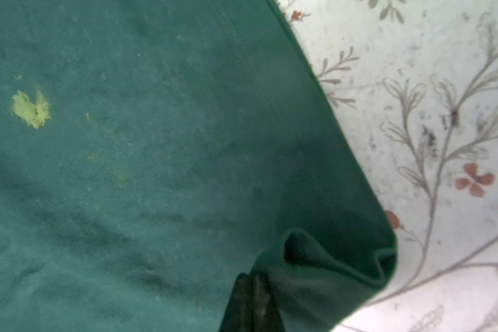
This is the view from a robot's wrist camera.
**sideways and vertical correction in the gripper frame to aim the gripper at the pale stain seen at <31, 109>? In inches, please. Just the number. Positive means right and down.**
(-4.6, -1.5)

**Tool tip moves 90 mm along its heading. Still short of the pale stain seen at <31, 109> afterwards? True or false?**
false

